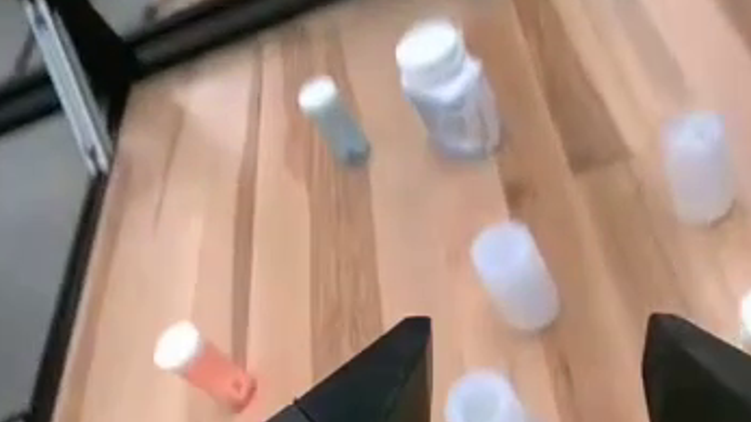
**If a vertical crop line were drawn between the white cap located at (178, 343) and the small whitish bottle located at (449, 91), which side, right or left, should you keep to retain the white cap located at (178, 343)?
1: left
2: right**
1

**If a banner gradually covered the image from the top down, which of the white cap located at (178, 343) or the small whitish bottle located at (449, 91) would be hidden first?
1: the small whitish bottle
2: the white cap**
1

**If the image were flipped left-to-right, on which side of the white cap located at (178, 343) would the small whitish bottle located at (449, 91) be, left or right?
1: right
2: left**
2

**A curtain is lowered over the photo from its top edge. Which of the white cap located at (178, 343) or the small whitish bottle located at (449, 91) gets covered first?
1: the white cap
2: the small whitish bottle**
2

